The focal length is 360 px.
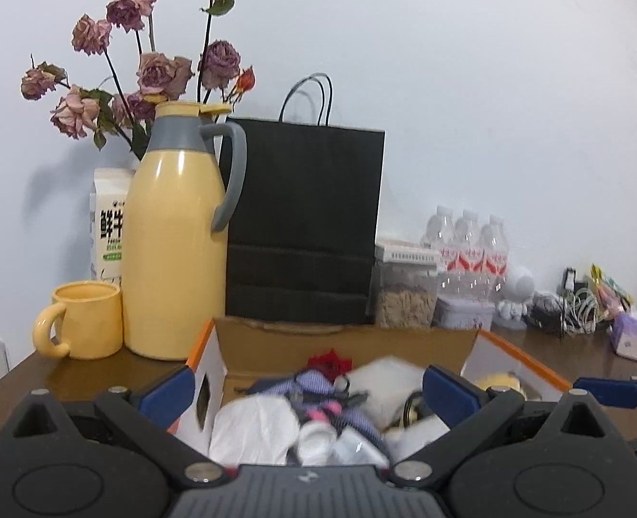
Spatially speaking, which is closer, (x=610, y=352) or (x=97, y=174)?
(x=97, y=174)

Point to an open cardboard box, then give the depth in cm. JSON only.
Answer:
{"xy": [350, 343], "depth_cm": 39.0}

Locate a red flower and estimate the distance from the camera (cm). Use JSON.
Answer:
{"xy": [330, 360], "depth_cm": 36.7}

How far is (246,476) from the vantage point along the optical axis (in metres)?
0.056

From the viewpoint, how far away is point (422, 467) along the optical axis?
2.34 inches

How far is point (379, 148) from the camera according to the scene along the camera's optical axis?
530mm

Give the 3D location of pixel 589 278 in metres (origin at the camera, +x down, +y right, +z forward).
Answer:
(0.039, 0.710, 0.738)

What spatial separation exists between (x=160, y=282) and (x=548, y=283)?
83.3 centimetres

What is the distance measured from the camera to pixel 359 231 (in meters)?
0.552

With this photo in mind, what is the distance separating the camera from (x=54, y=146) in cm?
56.1

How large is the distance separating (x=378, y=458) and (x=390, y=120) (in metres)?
0.599

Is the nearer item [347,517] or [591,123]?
[347,517]

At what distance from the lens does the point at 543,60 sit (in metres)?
0.652

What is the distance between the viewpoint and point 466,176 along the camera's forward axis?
67.9cm

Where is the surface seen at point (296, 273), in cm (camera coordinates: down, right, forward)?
(2.2, -3.4, 55.3)

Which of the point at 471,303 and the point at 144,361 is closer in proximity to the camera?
the point at 144,361

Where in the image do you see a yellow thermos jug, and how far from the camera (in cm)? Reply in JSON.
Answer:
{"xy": [175, 256], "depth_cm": 38.3}

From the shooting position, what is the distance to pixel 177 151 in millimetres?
384

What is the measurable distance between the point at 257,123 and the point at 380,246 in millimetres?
268

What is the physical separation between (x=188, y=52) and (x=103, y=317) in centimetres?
50.7
